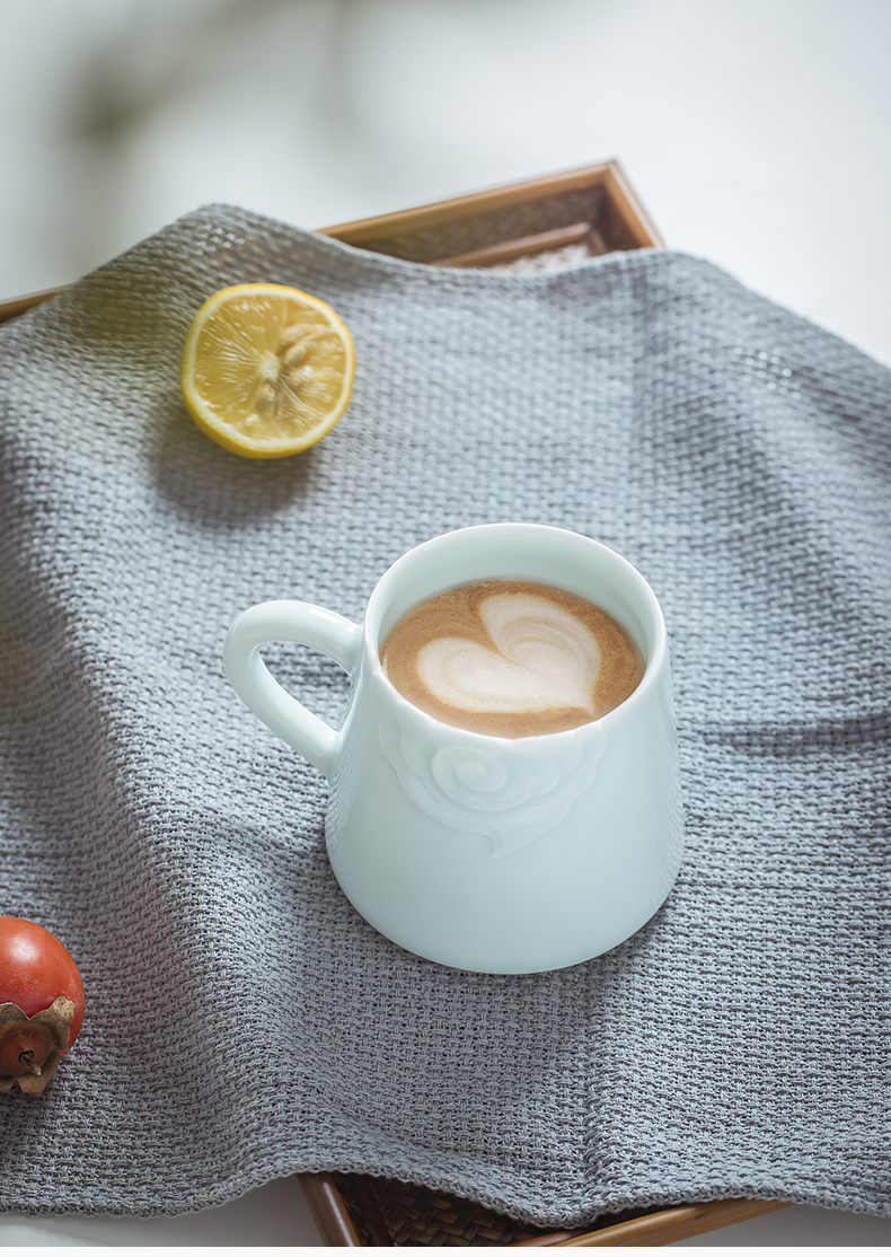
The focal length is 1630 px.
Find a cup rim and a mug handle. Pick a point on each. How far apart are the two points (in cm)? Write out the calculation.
Cup rim: pixel (530, 530), depth ≈ 44.3 cm
Mug handle: pixel (271, 691), depth ≈ 44.2 cm
Difference in the image plane ≈ 8.3 cm
Depth difference = 44.3 - 44.2 = 0.1 cm
Straight-line distance = sqrt(difference in the image plane^2 + depth difference^2) = sqrt(8.3^2 + 0.1^2) = 8.3 cm
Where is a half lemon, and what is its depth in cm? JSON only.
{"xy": [266, 370], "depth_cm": 54.4}
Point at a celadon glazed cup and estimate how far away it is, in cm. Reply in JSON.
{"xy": [484, 794], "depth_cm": 39.2}
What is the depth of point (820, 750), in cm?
48.1
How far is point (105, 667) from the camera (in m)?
0.480
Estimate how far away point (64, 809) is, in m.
0.479
